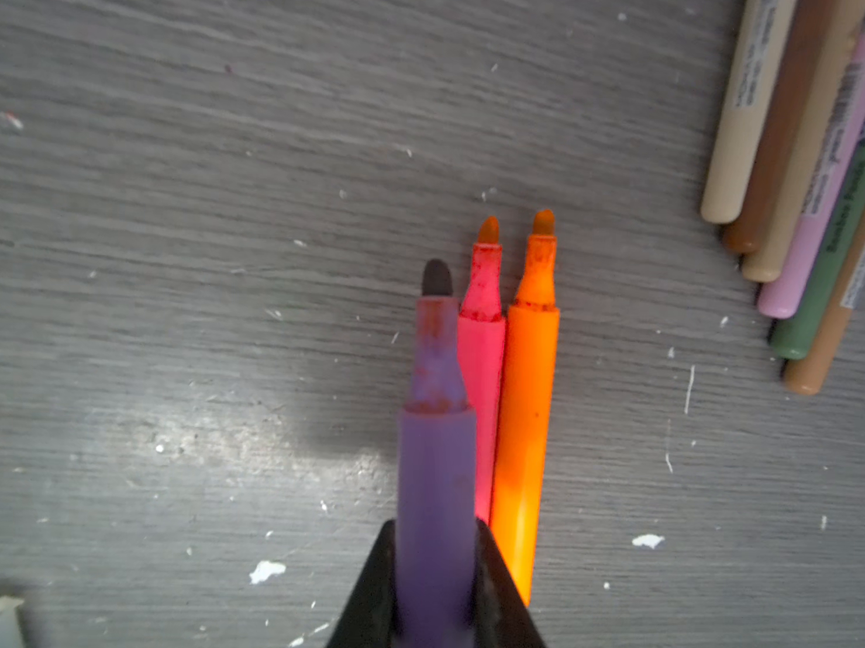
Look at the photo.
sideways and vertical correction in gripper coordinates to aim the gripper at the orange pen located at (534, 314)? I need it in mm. Right: 24 millimeters, then up: 40 millimeters.
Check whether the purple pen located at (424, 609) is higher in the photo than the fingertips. No.
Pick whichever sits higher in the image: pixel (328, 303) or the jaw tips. Pixel (328, 303).
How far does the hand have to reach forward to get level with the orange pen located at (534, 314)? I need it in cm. About 3.4 centimeters.
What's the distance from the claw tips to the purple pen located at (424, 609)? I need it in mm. About 26 millimeters.
